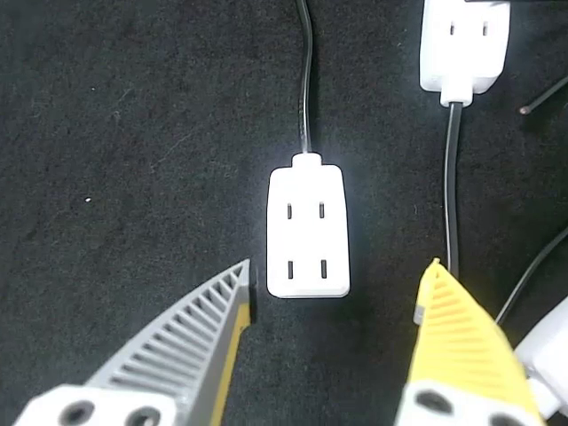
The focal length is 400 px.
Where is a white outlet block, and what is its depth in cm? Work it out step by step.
Pixel: (306, 215)
Edges: (308, 153), (308, 296)
Size in the image = 296 - 153 = 143 px
Real size: about 5.5 cm
Depth = focal length * real size / size in the image = 400 * 5.5 / 143 = 15.4 cm
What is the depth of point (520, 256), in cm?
15.1
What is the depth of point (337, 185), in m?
0.15
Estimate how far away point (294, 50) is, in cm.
18.0
